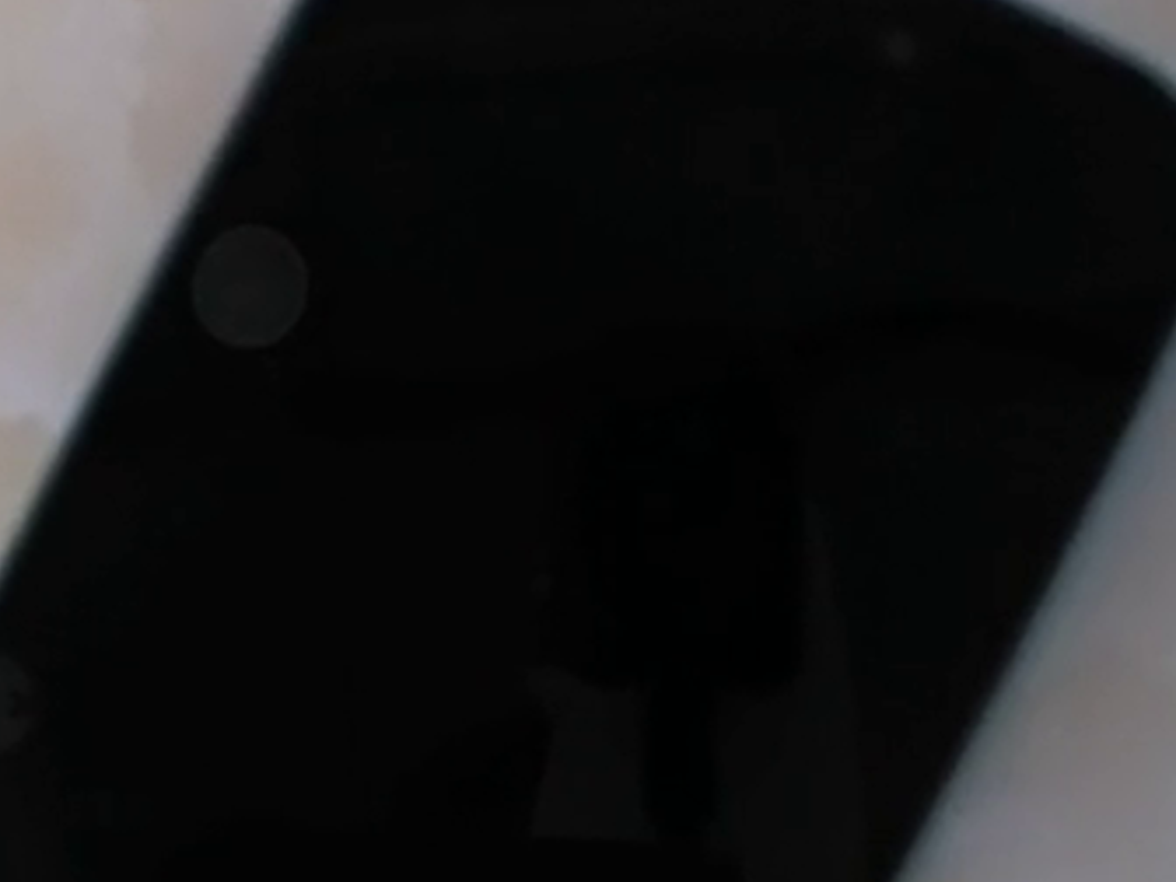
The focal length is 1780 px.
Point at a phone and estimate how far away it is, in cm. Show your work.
Position in the image: (537, 558)
Endpoints: (87, 402), (918, 829)
Apparent size = sqrt((918 - 87)^2 + (829 - 402)^2) = 934 px
True size ≈ 7.0 cm
Distance from the camera = focal length * true size / apparent size = 1780 * 7.0 / 934 = 13.3 cm
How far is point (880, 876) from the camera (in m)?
0.124
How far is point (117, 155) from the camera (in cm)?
14.7
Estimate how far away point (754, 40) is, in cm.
13.1
